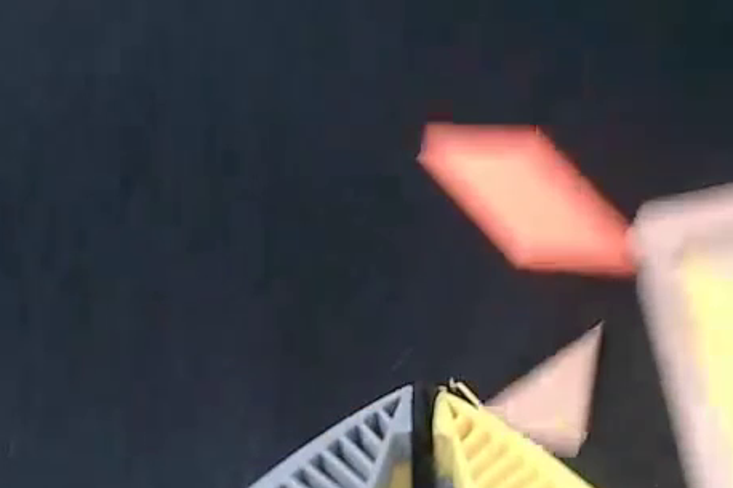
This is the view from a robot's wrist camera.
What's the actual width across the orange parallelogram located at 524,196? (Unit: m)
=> 0.033 meters.
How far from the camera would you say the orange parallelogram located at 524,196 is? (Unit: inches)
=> 8.4 inches.
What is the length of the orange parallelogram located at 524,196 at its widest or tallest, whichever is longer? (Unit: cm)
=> 6.3 centimeters.
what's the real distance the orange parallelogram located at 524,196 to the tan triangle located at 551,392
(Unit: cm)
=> 5.8 centimeters.
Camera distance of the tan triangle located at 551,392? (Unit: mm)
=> 204 millimeters.
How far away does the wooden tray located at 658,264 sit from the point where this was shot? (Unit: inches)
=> 8.1 inches.
